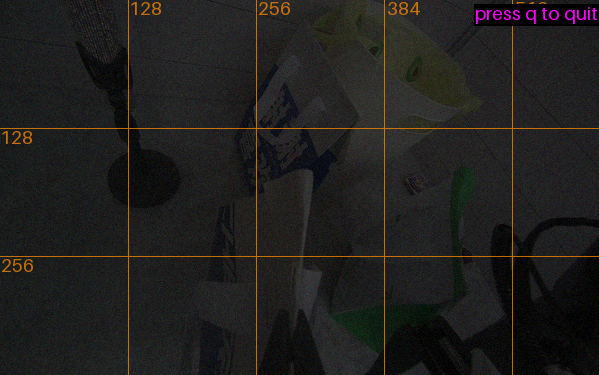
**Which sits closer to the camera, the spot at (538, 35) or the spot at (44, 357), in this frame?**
The spot at (44, 357).

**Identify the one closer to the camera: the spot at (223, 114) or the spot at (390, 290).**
The spot at (390, 290).

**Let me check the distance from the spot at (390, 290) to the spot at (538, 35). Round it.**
About 28 inches.

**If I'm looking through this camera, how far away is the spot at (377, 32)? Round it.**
About 17 inches.

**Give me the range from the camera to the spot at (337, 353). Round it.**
About 15 inches.

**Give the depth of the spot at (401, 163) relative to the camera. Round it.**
About 28 inches.

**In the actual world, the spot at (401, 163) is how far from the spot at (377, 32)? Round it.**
About 16 inches.

